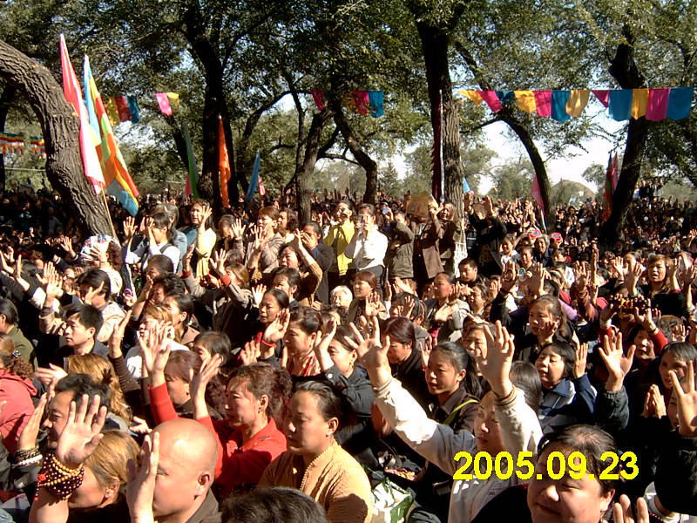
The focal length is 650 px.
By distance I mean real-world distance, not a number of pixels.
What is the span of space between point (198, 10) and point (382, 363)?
10.8 metres

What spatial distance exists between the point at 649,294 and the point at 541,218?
10.1m

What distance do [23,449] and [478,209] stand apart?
743 cm

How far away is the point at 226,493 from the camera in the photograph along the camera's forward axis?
3.01 metres

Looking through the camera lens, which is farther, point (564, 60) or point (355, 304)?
point (564, 60)

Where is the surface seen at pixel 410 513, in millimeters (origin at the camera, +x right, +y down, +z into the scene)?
(273, 1105, 2838)

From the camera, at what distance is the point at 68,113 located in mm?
7680

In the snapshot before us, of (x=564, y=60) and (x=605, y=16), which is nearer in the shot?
(x=605, y=16)

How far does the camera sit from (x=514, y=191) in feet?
191

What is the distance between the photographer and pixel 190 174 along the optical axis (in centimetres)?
1217

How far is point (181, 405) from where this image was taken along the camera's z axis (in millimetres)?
3682

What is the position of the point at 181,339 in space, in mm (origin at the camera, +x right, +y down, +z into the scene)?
(-1289, 602, 5004)

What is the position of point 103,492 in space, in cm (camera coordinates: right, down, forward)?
(-95, 90, 252)

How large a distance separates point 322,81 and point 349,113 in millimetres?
6154

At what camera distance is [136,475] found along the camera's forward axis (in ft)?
6.78

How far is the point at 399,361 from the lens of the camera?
4262 mm

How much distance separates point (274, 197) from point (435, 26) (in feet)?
55.9

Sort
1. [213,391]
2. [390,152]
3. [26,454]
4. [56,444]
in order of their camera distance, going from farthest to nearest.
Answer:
[390,152] > [213,391] > [26,454] > [56,444]

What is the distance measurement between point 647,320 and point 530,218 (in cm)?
637

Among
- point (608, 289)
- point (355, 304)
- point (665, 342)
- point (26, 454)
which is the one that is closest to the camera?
point (26, 454)

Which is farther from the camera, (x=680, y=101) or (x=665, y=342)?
(x=680, y=101)

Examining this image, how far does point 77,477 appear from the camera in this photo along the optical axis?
2328mm

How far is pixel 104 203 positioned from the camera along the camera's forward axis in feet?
25.9
